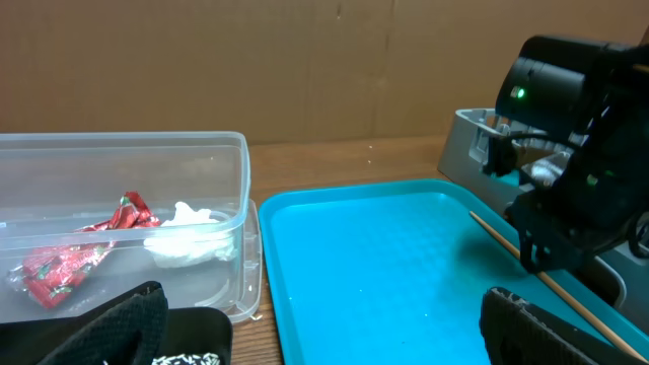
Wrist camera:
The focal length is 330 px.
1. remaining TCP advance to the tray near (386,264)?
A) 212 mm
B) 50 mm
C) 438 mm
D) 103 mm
A)
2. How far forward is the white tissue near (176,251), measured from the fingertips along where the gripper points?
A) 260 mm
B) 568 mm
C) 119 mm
C)
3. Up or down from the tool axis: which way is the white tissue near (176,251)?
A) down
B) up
A)
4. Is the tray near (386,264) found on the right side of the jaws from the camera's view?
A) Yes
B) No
A)
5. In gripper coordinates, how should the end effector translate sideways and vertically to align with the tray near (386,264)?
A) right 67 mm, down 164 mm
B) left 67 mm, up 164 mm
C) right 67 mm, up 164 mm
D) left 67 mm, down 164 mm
A)
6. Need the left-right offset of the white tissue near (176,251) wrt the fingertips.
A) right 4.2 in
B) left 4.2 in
B)
